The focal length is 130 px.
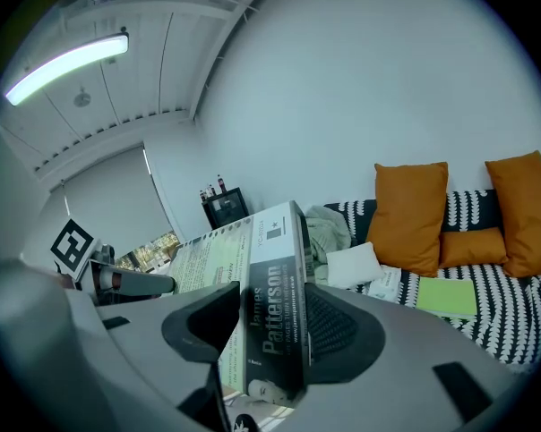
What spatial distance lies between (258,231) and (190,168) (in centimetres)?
265.6

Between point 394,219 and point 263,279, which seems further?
point 394,219

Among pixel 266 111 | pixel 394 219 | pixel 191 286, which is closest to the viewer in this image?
pixel 191 286

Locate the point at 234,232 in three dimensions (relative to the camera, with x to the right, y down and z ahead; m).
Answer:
(-0.040, 0.018, 0.147)

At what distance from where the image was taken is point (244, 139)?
1.426 m

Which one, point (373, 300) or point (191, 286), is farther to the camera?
point (191, 286)

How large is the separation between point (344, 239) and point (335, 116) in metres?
0.770

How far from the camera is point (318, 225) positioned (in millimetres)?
757

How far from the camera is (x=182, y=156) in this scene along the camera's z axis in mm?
2105

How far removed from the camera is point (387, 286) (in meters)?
0.387

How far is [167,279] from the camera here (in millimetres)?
153

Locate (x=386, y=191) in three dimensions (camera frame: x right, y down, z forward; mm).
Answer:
(561, -119, 530)

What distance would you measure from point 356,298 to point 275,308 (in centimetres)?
6.2

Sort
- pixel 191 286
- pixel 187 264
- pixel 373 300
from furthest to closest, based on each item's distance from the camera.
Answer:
1. pixel 187 264
2. pixel 191 286
3. pixel 373 300

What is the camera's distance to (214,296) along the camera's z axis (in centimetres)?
7.8

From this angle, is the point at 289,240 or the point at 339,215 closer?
the point at 289,240

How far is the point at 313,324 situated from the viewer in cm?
8.3

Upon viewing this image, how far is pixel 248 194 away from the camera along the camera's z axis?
1815 mm

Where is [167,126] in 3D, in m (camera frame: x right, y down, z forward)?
(-1.949, -1.710, 1.934)

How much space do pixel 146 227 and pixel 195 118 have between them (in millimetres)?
2267

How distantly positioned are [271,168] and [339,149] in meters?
0.684

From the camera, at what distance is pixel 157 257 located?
1902mm

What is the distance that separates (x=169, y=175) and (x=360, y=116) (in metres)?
2.675
